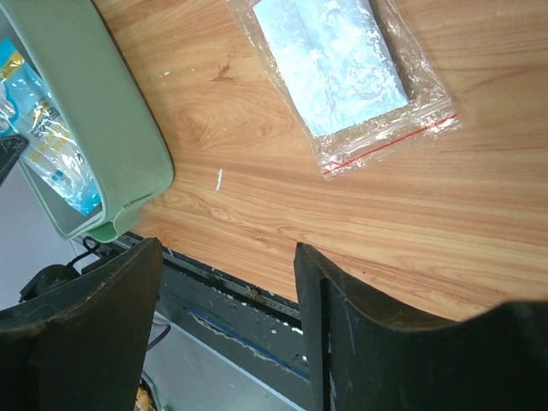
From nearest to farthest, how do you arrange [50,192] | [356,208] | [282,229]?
[356,208] → [282,229] → [50,192]

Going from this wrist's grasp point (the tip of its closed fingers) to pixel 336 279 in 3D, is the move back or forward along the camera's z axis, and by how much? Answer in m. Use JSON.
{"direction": "back", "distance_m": 0.048}

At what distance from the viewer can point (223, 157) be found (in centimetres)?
31.5

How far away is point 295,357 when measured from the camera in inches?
14.76

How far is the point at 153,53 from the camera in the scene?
317 millimetres

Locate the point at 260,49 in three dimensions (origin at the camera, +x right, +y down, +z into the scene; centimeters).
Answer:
(-0.9, -10.2, 23.8)

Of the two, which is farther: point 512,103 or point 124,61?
point 124,61

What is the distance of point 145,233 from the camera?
503 millimetres

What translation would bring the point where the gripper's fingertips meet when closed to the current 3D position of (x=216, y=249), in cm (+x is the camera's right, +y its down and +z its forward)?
(-4.3, 3.0, 24.1)

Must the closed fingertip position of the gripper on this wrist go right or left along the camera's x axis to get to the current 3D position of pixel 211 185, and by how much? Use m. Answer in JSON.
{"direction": "left", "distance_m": 0.041}

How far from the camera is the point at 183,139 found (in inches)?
13.50

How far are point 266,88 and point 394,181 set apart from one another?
104 millimetres

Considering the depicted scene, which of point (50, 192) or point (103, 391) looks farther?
point (50, 192)

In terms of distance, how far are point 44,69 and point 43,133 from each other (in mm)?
80

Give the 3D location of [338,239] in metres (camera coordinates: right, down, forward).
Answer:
(0.046, 0.024, 0.269)

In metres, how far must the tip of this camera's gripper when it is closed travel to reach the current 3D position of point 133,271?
0.047

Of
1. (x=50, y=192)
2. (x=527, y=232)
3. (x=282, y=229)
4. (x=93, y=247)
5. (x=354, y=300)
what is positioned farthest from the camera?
(x=93, y=247)

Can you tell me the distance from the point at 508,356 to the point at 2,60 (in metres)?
0.446

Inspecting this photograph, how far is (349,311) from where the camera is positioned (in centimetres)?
7.8

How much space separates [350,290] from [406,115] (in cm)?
13.5

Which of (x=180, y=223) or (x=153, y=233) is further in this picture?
(x=153, y=233)

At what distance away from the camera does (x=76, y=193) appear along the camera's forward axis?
378mm

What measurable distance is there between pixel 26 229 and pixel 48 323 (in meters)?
0.851

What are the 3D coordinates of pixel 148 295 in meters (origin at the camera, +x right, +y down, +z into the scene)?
(-0.043, 0.031, 0.124)

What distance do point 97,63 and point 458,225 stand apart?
1.071 ft

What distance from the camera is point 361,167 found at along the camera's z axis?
229mm

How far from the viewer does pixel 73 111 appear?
1.004 ft
